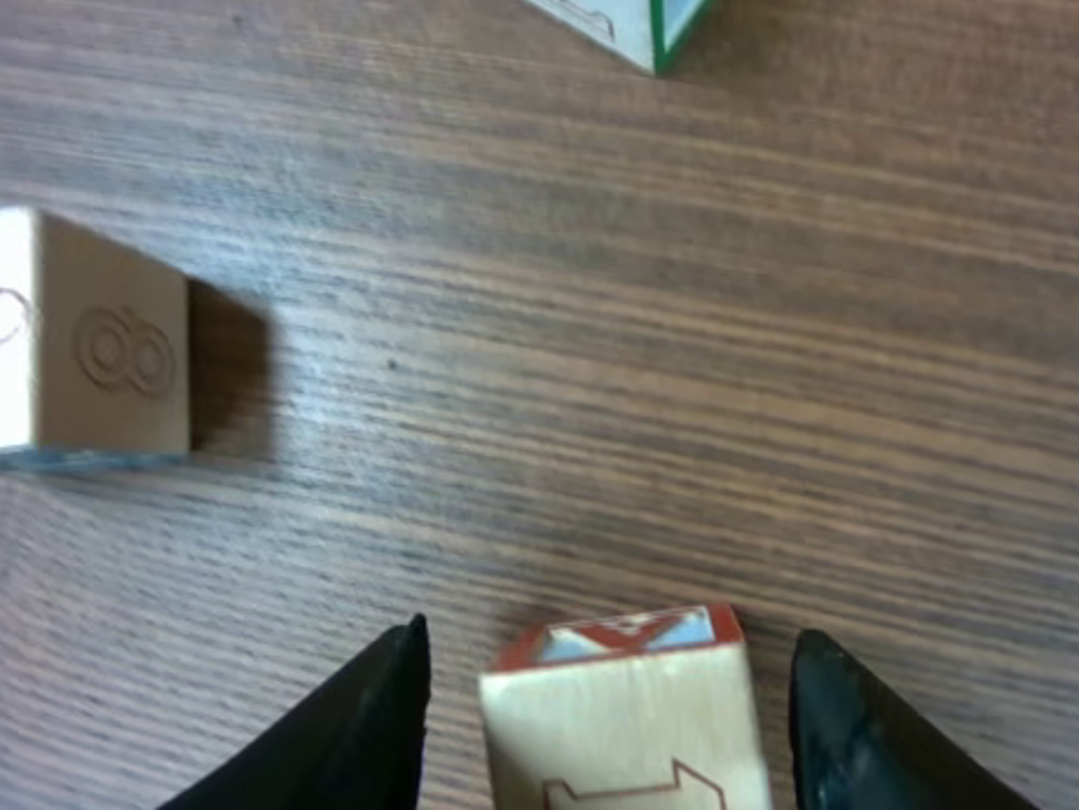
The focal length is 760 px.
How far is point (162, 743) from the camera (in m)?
0.115
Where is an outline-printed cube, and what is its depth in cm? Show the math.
Position in the image: (22, 340)
Opposite edges: (27, 209), (35, 450)
Size in the image = √((35 - 27)² + (450 - 209)²) = 241 px
Real size ≈ 3.0 cm
Depth = focal length · real size / size in the image = 760 · 3.0 / 241 = 9.5 cm
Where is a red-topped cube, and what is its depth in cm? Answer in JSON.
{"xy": [619, 715], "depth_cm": 8.0}
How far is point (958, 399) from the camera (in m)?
0.112
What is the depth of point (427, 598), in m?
0.114
